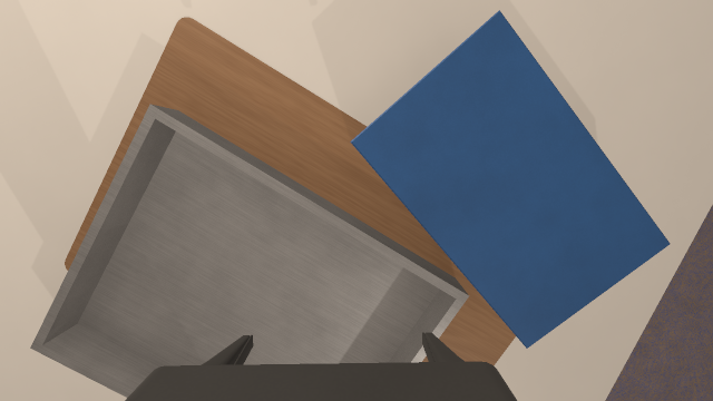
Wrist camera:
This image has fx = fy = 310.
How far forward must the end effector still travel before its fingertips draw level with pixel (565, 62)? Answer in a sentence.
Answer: Moving straight along its axis, the tool tip reaches the level of pixel (565, 62) after 4.3 in.
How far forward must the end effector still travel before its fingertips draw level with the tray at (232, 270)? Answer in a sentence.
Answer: Moving straight along its axis, the tool tip reaches the level of the tray at (232, 270) after 4.2 in.
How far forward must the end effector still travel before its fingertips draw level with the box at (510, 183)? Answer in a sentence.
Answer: Moving straight along its axis, the tool tip reaches the level of the box at (510, 183) after 2.3 in.
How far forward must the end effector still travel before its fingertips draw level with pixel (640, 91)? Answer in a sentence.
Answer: Moving straight along its axis, the tool tip reaches the level of pixel (640, 91) after 4.3 in.
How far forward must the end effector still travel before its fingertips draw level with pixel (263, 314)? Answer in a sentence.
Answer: Moving straight along its axis, the tool tip reaches the level of pixel (263, 314) after 4.2 in.
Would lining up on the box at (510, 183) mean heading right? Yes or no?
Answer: yes
